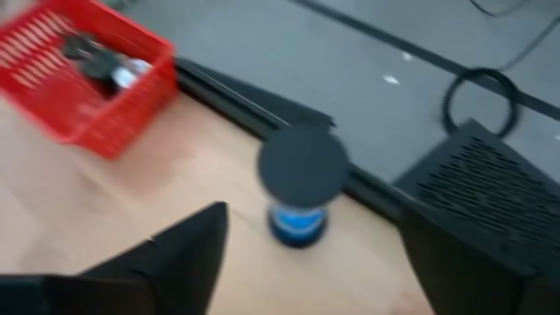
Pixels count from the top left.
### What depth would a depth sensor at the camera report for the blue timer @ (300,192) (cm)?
14.1

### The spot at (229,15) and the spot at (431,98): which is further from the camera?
spot at (229,15)

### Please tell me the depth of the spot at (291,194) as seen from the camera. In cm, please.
14.1

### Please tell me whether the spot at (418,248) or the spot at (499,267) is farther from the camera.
spot at (418,248)

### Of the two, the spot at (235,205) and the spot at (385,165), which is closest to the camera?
spot at (235,205)

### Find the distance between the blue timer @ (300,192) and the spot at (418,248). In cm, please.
6.1

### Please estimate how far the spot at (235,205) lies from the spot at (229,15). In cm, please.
156.3

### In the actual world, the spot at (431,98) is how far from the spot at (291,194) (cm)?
135.6

